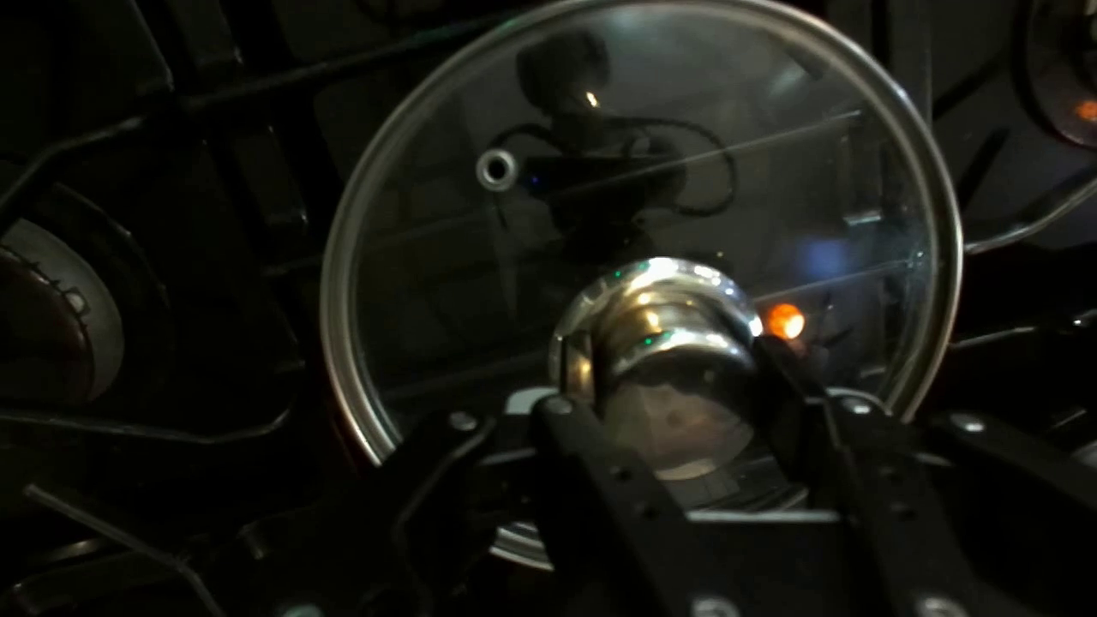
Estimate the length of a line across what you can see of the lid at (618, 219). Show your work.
Real size ≈ 17.6 cm
Edges: (328, 242), (951, 193)
Size in pixels = √((951 - 328)² + (242 - 193)²) = 625 px
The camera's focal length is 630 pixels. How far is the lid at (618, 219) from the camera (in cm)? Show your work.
Depth = focal length × real size / size in pixels = 630 × 17.6 / 625 = 17.7 cm
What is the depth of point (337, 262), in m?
0.180
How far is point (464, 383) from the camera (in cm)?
21.3
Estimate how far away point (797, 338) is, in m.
0.211
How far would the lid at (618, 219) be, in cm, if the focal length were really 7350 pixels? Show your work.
Depth = focal length × real size / size in pixels = 7350 × 17.6 / 625 = 207.0 cm
